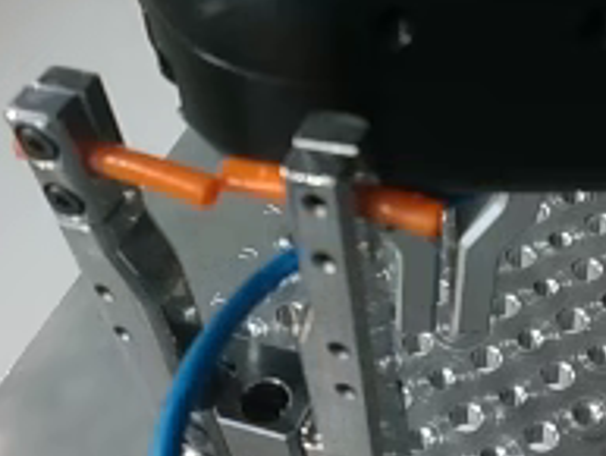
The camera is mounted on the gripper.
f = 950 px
Depth ordering question: the spot at (x=356, y=256) in front of the spot at (x=39, y=64) relative to the camera?
Yep.

What is the direct line distance between the spot at (x=406, y=218) and the spot at (x=152, y=369) in centimetres?
Approximately 4.6 cm.

how far away is the spot at (x=152, y=369) from the camera in this shot
(Unit: centimetres)
Approximately 11.3 cm.

Please compute the straight-line distance between the spot at (x=202, y=152) and the spot at (x=199, y=297). (Unit: centimetres)
Approximately 7.4 cm.

How far does the spot at (x=215, y=284) lie from the point of view of this shot in centimetres?
Approximately 29.6 cm.

Find the difference in distance from the camera, the spot at (x=202, y=152) versus the spot at (x=406, y=218). (Unit: centimetres)
Approximately 26.9 cm.

Tell me the distance between the camera and the spot at (x=199, y=297). (Unit: centimetres)
Approximately 29.4 cm.

Roughly how far is the spot at (x=39, y=64) from the spot at (x=215, y=284) in the actual scene in centimetres?
Approximately 148.1 cm.

